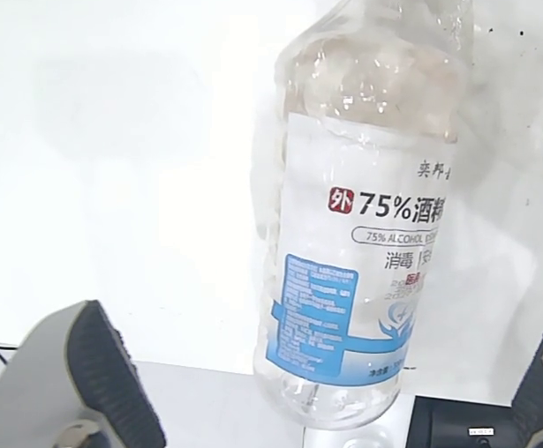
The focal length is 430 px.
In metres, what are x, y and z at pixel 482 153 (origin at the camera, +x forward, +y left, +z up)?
(0.184, -0.092, 0.032)

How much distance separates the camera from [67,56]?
0.657 feet

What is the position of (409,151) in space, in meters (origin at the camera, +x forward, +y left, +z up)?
(0.127, -0.041, 0.022)

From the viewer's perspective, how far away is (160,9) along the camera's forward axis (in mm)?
188

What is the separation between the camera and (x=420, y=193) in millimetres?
132

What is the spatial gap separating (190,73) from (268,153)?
44mm

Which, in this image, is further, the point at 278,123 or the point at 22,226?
the point at 22,226

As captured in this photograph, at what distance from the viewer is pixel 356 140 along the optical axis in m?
0.127

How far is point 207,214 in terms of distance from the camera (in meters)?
0.209

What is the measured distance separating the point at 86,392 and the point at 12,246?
0.175 meters

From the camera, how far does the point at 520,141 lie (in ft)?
0.590

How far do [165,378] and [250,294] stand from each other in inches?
36.44

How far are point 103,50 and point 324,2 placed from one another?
92mm

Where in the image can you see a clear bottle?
(354, 215)

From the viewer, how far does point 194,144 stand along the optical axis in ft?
0.660

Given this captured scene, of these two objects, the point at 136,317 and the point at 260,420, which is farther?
the point at 260,420

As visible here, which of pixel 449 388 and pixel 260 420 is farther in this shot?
pixel 260 420

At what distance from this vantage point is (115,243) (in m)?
0.223
